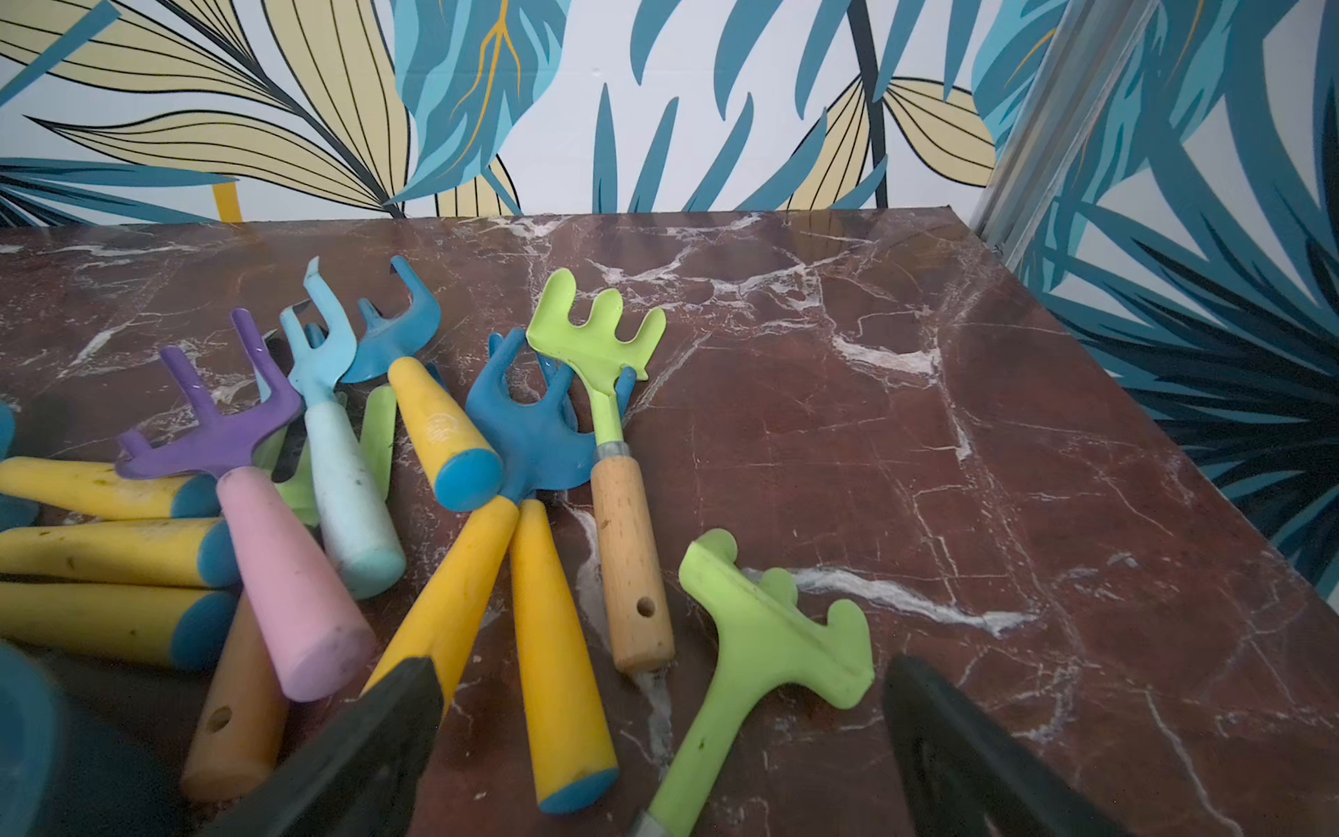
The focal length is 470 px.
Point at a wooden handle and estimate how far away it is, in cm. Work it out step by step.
Pixel: (634, 585)
Edge pixels: (602, 568), (657, 559)
Size in pixels = √((657 − 602)² + (568 − 559)²) = 56 px
Real size ≈ 2.2 cm
Depth = focal length × real size ÷ size in pixels = 470 × 2.2 ÷ 56 = 18.5 cm
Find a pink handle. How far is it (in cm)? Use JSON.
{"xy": [314, 626], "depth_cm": 14.9}
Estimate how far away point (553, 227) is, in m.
0.410
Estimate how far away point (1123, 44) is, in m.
0.321
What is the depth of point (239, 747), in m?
0.146
